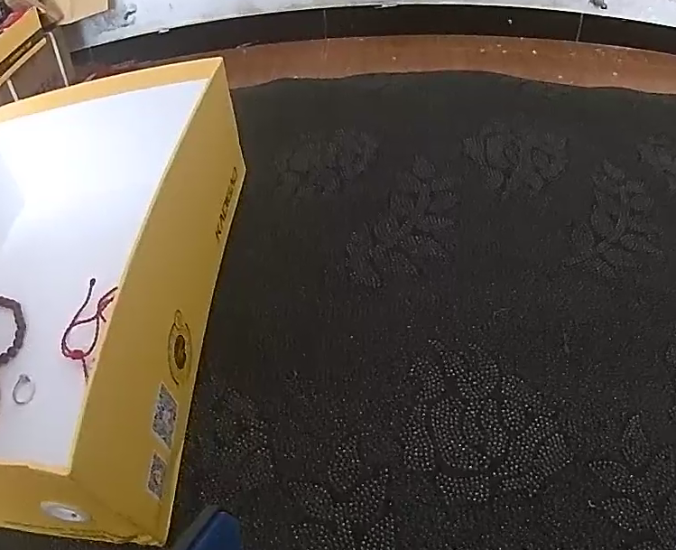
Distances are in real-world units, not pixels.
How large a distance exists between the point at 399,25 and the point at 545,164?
1.332 metres

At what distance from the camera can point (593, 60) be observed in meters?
1.478

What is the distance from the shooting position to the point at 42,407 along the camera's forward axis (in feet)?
1.068

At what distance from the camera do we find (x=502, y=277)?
358 millimetres

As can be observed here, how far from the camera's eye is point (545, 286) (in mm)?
349

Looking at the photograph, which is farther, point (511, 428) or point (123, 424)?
point (511, 428)

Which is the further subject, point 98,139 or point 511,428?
point 98,139

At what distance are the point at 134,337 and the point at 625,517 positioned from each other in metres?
0.264

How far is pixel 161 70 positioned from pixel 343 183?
17.1cm

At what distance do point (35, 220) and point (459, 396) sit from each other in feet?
1.316

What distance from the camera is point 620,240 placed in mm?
372

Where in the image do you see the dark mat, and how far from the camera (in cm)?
(504,352), 31.9 cm

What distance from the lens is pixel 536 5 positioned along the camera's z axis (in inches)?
58.94

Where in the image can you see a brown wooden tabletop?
(549, 54)

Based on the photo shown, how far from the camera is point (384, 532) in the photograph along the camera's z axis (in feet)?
0.838

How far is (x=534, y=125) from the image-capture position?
0.475 meters

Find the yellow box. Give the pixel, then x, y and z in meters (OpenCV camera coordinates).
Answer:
(134, 415), at (-0.097, 0.061, 0.239)

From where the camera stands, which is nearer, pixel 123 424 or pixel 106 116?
pixel 123 424

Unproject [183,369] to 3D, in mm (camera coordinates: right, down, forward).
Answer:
(-90, 51, 307)

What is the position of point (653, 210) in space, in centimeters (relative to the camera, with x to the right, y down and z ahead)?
(24.9, -5.9, 39.2)
